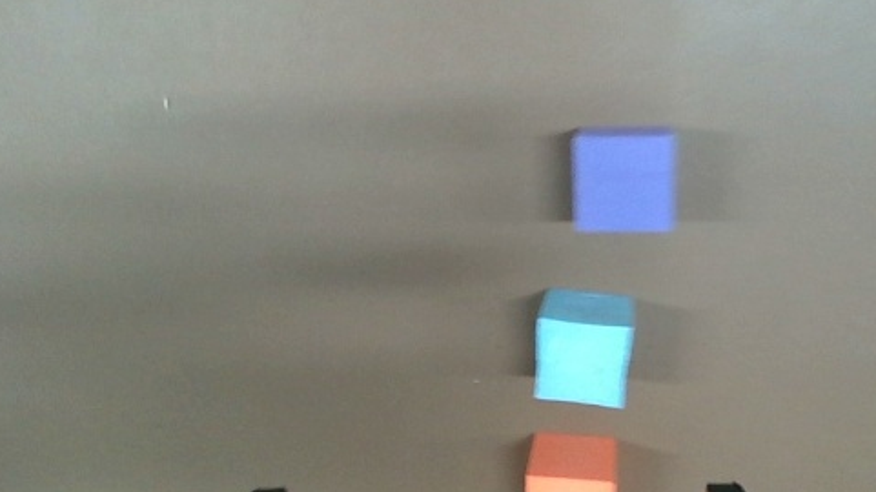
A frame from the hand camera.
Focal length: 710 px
<question>Is the purple block's width bigger than 10cm?</question>
<answer>no</answer>
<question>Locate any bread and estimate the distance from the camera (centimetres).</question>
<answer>not in view</answer>
